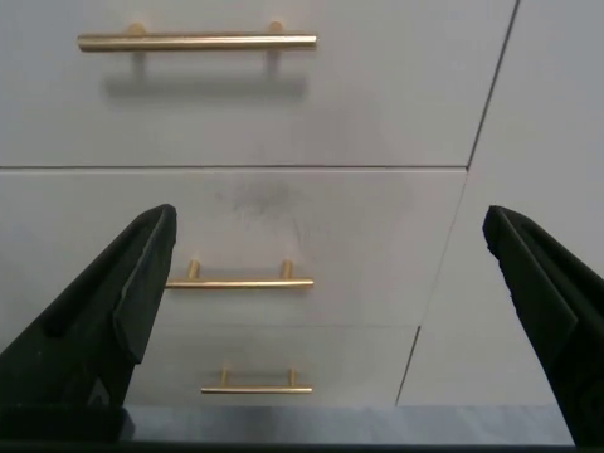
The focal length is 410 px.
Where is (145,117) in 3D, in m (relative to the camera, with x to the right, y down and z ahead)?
(-0.114, -0.080, 0.300)

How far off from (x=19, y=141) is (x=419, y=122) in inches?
11.94

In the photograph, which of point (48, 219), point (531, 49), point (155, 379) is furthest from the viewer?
point (155, 379)

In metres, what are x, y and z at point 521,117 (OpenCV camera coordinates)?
(0.162, -0.081, 0.303)

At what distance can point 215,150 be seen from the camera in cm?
32.0

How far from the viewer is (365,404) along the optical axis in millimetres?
640

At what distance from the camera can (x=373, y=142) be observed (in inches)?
12.48

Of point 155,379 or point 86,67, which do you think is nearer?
point 86,67

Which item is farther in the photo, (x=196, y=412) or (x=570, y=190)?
(x=196, y=412)

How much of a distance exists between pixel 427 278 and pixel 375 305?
6.6 centimetres

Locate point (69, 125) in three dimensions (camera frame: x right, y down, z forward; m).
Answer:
(-0.172, -0.075, 0.303)

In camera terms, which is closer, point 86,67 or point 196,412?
point 86,67

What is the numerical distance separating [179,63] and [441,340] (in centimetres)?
42.9

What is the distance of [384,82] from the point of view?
28.4 centimetres

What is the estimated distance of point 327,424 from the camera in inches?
27.61

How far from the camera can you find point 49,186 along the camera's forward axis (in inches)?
13.46

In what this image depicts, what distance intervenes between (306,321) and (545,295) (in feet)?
1.32

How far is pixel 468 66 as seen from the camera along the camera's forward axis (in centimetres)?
27.6

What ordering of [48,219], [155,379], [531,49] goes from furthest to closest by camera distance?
[155,379] → [48,219] → [531,49]

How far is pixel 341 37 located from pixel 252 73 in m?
0.06

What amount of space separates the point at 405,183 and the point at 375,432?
51.7cm

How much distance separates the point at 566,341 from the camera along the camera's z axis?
3.34 inches

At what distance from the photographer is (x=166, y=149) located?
1.045ft
